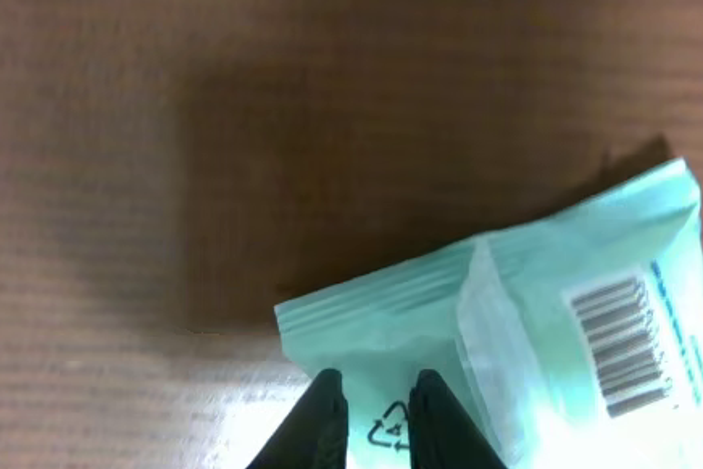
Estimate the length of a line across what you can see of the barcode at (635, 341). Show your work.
True span ≈ 1.5 cm
Edge pixels: (592, 356), (659, 333)
Span in the image = √((659 - 592)² + (356 - 333)²) = 71 px
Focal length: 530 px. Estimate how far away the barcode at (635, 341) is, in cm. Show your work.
Distance = focal length · true span / span in the image = 530 · 1.5 / 71 = 11.2 cm
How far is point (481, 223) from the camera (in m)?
0.109
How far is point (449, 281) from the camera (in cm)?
10.7
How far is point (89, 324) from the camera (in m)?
0.105
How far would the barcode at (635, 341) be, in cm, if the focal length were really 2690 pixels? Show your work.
Distance = focal length · true span / span in the image = 2690 · 1.5 / 71 = 56.8 cm
